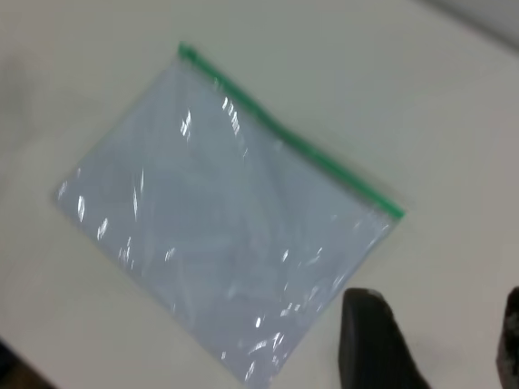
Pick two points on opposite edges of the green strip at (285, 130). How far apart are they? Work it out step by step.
True span ≈ 31.4 cm
Edge pixels: (179, 48), (399, 218)
Span in the image = √((399 - 179)² + (218 - 48)²) = 278 px
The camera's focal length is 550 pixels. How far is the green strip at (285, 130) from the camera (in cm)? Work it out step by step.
Depth = focal length × true span / span in the image = 550 × 31.4 / 278 = 62.1 cm
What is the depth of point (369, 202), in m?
0.58
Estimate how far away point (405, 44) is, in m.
0.61
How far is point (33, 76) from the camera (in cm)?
67.2
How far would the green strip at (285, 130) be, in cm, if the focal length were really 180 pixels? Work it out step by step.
Depth = focal length × true span / span in the image = 180 × 31.4 / 278 = 20.3 cm
